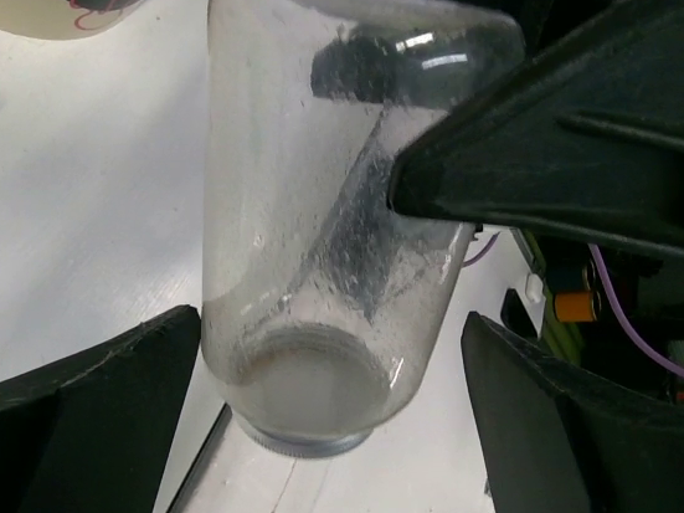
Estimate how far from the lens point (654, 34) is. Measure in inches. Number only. 3.3
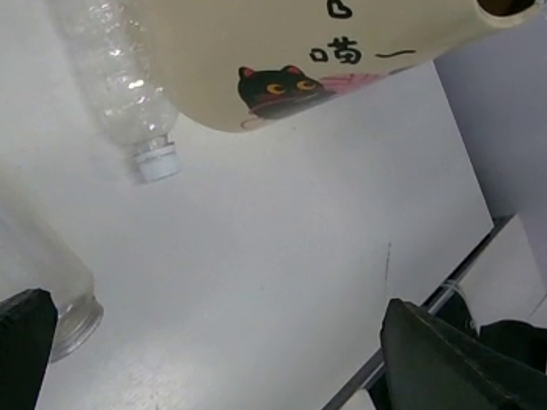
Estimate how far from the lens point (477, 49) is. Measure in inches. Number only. 31.2
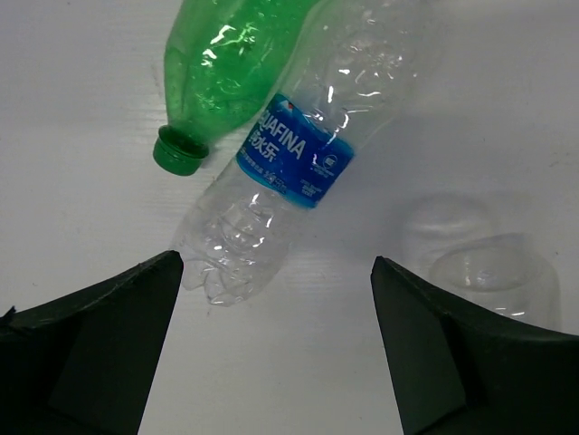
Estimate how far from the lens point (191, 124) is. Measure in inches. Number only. 7.7
